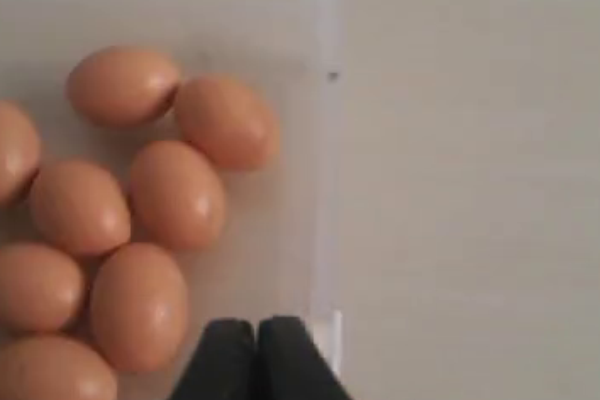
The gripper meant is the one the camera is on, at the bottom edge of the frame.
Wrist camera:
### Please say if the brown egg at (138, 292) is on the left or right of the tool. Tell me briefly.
Left.

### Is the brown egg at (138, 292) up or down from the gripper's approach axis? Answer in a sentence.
Move the gripper down.

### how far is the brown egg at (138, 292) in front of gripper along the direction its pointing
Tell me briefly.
About 20.5 cm.

